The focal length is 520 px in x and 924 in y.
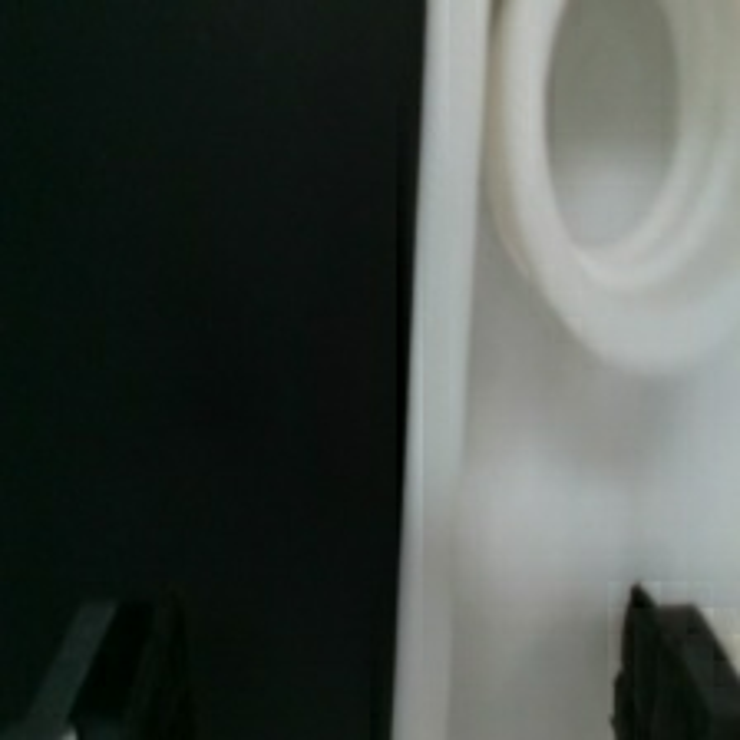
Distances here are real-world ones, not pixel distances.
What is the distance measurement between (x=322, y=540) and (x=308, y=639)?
1.1 centimetres

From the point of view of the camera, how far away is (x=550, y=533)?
8.9 centimetres

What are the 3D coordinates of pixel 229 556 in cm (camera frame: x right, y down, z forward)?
(-2.7, 2.0, 9.6)

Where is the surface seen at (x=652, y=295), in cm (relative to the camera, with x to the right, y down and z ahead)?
(3.4, -0.5, 6.4)

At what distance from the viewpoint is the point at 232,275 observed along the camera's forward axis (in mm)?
90

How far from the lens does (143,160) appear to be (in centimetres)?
8.9

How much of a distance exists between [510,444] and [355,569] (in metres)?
0.030

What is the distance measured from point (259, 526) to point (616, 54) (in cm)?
7.3

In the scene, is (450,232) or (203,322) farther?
(203,322)

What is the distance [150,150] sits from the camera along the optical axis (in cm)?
8.9

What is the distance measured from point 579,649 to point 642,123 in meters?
0.050

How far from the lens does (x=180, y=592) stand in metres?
0.098

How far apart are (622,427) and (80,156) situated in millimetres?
95

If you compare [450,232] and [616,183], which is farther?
[616,183]

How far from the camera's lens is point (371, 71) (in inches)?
3.30

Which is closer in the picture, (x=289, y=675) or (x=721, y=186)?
(x=721, y=186)

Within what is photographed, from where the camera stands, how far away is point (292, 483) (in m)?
0.093

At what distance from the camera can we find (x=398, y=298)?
0.088m

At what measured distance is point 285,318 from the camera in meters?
0.090

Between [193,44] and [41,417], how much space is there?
49 millimetres

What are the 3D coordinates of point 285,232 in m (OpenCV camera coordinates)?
(-0.015, -0.012, 0.088)
